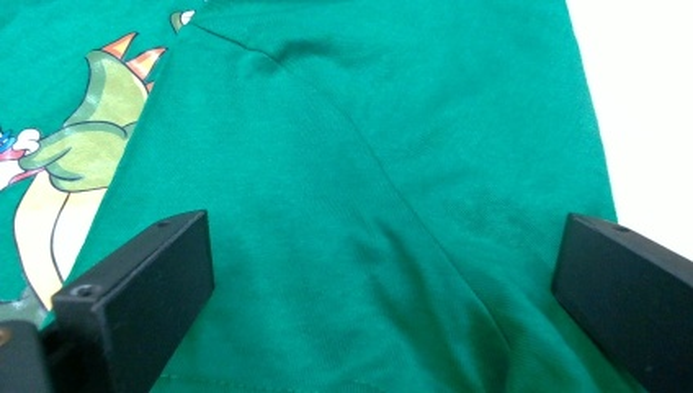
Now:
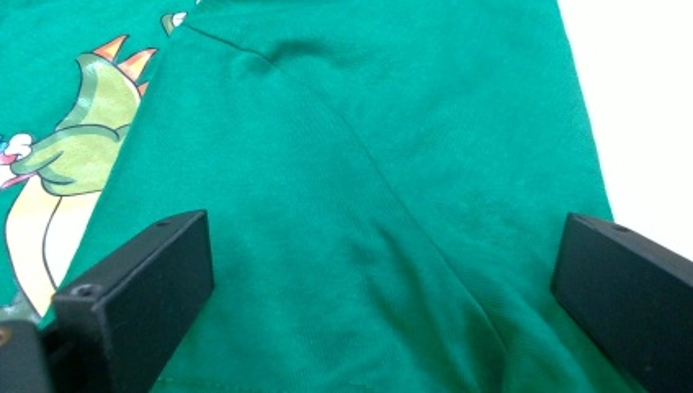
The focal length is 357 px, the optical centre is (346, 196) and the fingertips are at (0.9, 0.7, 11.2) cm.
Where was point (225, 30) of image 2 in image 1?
[232, 30]
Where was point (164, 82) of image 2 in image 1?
[170, 80]
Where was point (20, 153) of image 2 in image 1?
[28, 148]
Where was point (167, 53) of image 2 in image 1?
[174, 51]
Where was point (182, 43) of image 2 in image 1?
[189, 42]
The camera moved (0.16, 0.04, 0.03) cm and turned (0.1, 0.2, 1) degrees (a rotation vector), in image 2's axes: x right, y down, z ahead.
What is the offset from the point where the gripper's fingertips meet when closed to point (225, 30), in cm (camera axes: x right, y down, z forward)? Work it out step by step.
Same point in image 1: (232, 30)
Lens distortion: small
Corrected for the turn = (232, 30) rotated by (-0.1, -0.2, -1) degrees = (228, 33)
Parallax in x = 228 - 225 = 3 px, too small to triangulate
Depth by eye ≈ 13.7 cm
Right of the camera = (x - centre x) * depth / focal length = (225 - 346) * 13.7 / 357 = -4.6 cm
Down from the camera = (y - centre y) * depth / focal length = (30 - 196) * 13.7 / 357 = -6.4 cm
From the fingertips = (right, down, depth) - fingertips = (-4.6, -6.4, 13.7) - (0.9, 0.7, 11.2) = (-5.5, -7.1, 2.5) cm
Between the fingers? no
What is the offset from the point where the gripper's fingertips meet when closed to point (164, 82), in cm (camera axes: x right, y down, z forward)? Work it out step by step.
Same point in image 1: (170, 80)
Lens distortion: small
Corrected for the turn = (170, 80) rotated by (-0.1, -0.2, -1) degrees = (167, 84)
Parallax in x = 167 - 164 = 3 px, too small to triangulate
Depth by eye ≈ 12.8 cm
Right of the camera = (x - centre x) * depth / focal length = (164 - 346) * 12.8 / 357 = -6.5 cm
Down from the camera = (y - centre y) * depth / focal length = (82 - 196) * 12.8 / 357 = -4.1 cm
From the fingertips = (right, down, depth) - fingertips = (-6.5, -4.1, 12.8) - (0.9, 0.7, 11.2) = (-7.4, -4.8, 1.6) cm
Between the fingers? no
